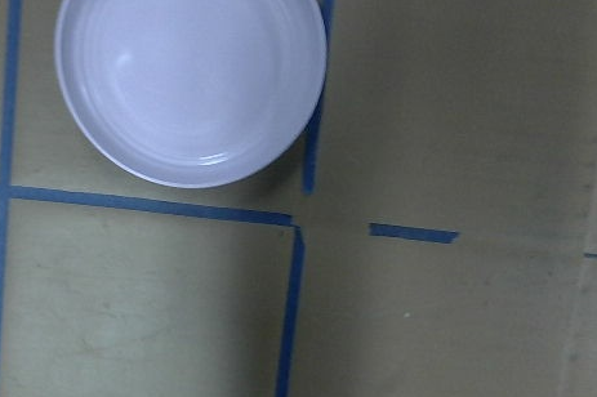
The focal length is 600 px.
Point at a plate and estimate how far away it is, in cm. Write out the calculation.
Pixel: (190, 40)
Opposite edges: (56, 50), (325, 50)
Span in pixels = 325 - 56 = 269 px
Physical span: about 20.2 cm
Depth = focal length * physical span / span in pixels = 600 * 20.2 / 269 = 45.1 cm
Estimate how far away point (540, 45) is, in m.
0.478
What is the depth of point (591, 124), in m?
0.487
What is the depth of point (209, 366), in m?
0.502
